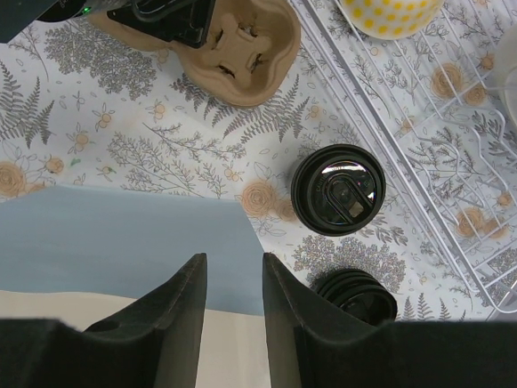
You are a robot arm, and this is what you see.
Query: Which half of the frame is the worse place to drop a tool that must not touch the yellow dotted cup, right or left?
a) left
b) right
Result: b
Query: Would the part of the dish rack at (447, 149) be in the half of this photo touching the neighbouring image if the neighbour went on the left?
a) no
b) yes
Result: a
